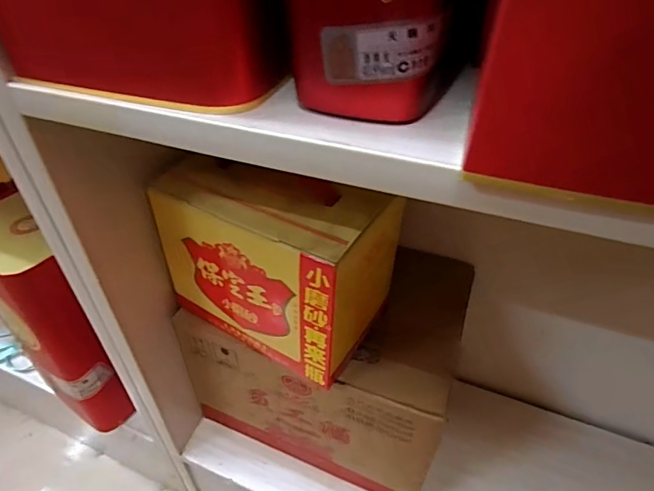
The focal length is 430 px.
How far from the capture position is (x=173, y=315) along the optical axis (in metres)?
0.460

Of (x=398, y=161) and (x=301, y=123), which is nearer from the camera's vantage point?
(x=398, y=161)

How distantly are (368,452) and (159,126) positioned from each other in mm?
401

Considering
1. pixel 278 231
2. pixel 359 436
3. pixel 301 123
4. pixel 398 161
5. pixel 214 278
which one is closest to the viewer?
pixel 398 161

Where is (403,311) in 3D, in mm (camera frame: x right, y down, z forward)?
(80, 69, 467)

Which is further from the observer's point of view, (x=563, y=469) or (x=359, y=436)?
(x=563, y=469)

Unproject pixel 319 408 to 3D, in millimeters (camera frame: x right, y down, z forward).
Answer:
(-8, 169, 455)

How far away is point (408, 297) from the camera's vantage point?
1.575 feet

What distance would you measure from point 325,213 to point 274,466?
0.393 meters

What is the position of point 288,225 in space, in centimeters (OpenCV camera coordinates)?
(-3.0, -1.5, 32.6)

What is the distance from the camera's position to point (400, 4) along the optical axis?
167 mm

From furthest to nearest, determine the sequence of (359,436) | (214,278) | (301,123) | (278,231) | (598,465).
1. (598,465)
2. (359,436)
3. (214,278)
4. (278,231)
5. (301,123)

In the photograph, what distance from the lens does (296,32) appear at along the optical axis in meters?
0.192

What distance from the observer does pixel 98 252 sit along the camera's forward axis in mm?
338

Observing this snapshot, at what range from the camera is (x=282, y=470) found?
561mm

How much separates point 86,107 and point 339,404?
13.37 inches

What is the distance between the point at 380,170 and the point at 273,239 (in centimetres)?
14.8

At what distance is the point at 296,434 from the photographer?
52.2 cm

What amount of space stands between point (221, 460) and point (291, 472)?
0.093m

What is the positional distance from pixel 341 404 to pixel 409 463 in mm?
105

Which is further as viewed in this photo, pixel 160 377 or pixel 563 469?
pixel 563 469

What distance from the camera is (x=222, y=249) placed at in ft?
1.155

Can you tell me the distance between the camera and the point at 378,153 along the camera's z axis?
0.595 feet
